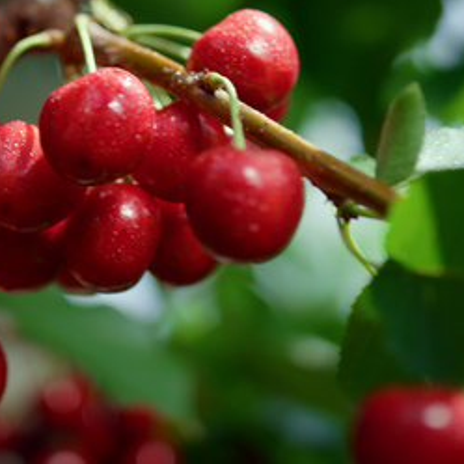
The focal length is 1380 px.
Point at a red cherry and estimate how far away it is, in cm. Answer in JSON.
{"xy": [97, 125], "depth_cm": 23.8}
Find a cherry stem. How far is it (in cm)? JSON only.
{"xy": [10, 60], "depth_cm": 28.1}
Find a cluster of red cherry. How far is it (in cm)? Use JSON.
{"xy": [129, 177], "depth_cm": 27.1}
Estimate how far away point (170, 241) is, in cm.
26.9
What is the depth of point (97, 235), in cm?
24.9
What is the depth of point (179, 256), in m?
0.269
